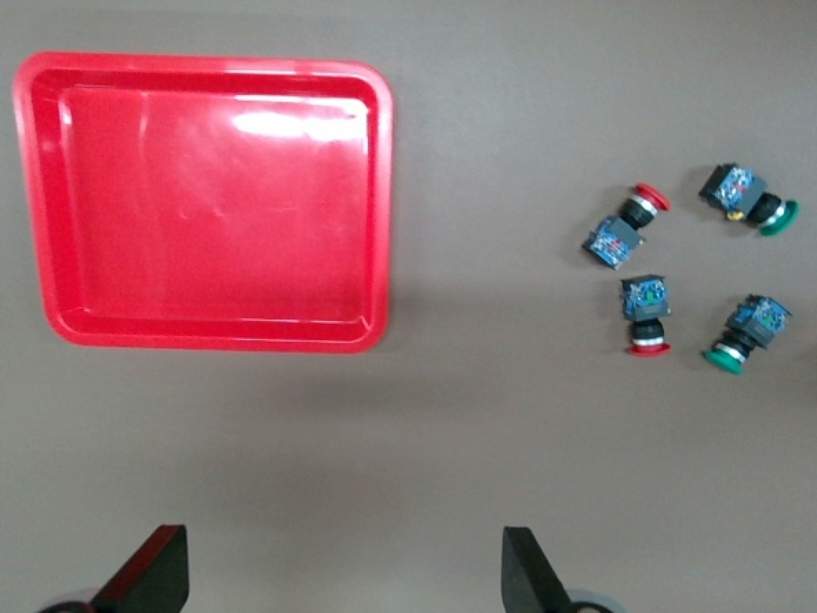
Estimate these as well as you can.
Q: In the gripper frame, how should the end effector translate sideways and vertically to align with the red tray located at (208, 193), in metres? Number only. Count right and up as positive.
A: -0.155, 0.169
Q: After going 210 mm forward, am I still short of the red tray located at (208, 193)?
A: yep
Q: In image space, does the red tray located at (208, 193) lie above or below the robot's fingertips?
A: above
